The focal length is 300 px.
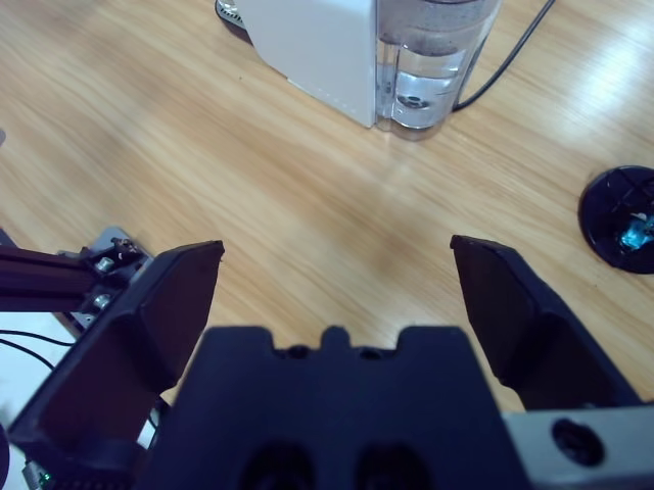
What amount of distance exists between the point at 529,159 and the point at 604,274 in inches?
5.41

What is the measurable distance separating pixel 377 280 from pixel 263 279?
127 mm

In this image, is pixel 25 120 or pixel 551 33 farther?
pixel 25 120

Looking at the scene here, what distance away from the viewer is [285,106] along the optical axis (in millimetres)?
371

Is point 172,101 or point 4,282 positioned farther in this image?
point 172,101

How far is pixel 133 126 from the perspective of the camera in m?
0.39

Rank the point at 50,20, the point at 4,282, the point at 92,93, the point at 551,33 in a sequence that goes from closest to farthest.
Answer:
the point at 4,282 < the point at 551,33 < the point at 92,93 < the point at 50,20

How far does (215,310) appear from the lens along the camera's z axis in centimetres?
34.0

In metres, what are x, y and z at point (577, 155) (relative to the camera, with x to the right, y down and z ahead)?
(0.257, -0.110, 0.318)

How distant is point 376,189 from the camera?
340 mm

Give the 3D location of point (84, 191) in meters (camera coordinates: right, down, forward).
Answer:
(-0.324, -0.087, 0.388)

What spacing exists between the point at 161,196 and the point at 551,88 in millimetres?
469

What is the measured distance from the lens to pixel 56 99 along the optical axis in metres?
0.42

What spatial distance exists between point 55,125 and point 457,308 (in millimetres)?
577

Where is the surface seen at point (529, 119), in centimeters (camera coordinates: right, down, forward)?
(21.3, -15.3, 33.0)

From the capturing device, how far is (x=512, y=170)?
0.32 meters

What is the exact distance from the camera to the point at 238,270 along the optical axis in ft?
1.13

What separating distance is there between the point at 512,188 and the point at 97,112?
533 mm

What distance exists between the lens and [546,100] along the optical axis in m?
0.33

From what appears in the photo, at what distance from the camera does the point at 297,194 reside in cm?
35.1

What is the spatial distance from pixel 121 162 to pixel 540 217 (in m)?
0.50

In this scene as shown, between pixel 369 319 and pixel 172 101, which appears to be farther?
pixel 172 101

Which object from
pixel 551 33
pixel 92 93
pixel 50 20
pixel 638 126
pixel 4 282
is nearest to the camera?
pixel 4 282
